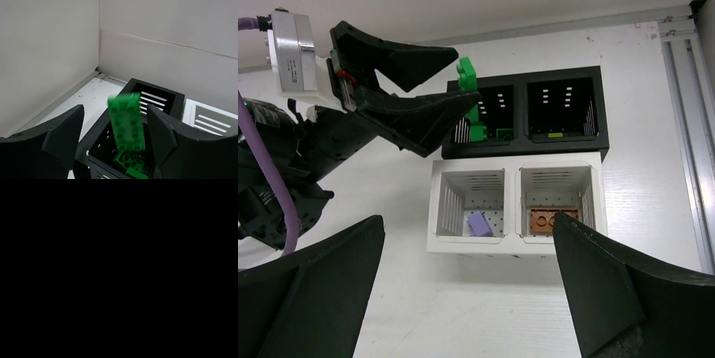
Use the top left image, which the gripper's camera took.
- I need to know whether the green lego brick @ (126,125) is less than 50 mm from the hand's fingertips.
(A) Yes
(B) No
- A
